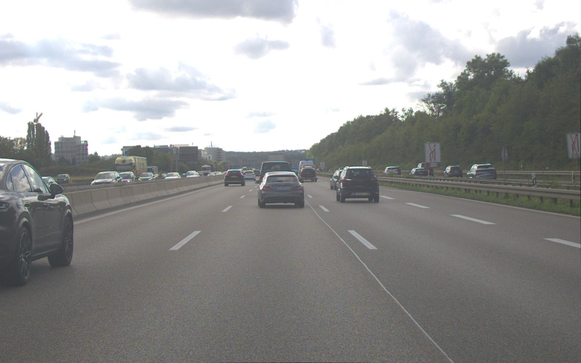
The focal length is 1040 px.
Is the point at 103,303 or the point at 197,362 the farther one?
the point at 103,303

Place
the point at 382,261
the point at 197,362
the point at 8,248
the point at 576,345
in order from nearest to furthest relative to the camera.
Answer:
the point at 197,362, the point at 576,345, the point at 8,248, the point at 382,261

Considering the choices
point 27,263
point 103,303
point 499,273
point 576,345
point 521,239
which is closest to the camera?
point 576,345

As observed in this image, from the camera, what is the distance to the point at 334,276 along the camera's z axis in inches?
551

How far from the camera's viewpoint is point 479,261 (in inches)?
625

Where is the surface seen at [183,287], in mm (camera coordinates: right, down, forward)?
(-1311, 1361, 12990)

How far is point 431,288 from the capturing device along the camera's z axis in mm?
12606

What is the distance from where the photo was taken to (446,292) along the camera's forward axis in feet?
40.1

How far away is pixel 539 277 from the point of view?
13.6 metres

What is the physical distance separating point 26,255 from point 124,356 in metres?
5.27

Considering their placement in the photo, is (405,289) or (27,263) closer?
(405,289)

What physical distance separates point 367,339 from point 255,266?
6678 millimetres

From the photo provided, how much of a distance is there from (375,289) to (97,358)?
515 cm

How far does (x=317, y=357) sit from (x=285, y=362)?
339 mm

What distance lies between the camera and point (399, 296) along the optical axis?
38.3 feet

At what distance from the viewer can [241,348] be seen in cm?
867

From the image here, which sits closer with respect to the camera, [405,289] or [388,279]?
[405,289]

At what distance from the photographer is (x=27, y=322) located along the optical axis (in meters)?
10.2

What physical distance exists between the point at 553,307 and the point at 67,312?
5.11 m

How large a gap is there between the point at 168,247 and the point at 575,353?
11869 mm

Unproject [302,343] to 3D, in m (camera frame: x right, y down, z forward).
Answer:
(0.12, 1.39, 8.76)

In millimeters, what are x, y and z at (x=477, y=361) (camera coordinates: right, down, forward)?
(1457, 1408, 8018)

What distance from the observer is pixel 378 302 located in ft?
37.5
